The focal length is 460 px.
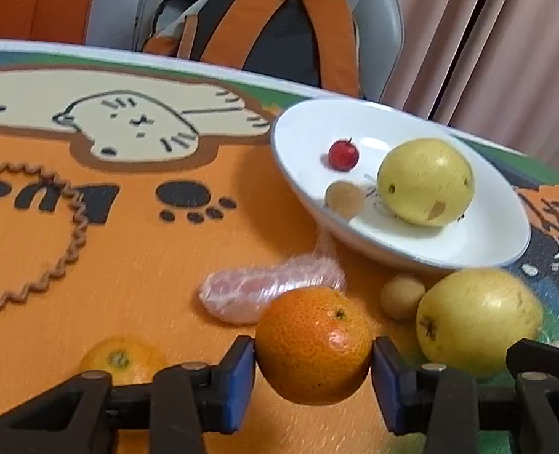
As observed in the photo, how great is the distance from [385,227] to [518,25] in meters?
1.507

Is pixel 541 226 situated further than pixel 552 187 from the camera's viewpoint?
No

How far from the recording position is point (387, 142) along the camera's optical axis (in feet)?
1.283

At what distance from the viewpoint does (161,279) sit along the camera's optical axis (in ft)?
0.793

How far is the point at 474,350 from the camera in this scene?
0.204 meters

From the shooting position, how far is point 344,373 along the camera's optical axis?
13.2 cm

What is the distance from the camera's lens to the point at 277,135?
309 millimetres

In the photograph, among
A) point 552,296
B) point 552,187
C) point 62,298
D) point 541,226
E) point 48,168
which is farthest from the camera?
point 552,187

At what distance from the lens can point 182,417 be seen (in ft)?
0.262

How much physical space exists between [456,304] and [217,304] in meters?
0.118

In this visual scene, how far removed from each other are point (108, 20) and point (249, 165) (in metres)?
0.830

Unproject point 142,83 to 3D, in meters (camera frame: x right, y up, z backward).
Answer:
(-0.132, 0.137, -0.410)

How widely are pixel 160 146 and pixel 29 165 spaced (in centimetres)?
10.3

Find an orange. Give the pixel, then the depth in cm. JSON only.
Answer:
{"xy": [313, 348], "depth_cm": 13.2}

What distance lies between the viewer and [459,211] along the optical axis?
1.001ft

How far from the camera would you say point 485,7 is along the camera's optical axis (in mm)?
1372

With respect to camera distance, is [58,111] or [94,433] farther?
[58,111]

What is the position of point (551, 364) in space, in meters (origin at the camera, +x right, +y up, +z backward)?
(0.100, -0.051, -0.142)
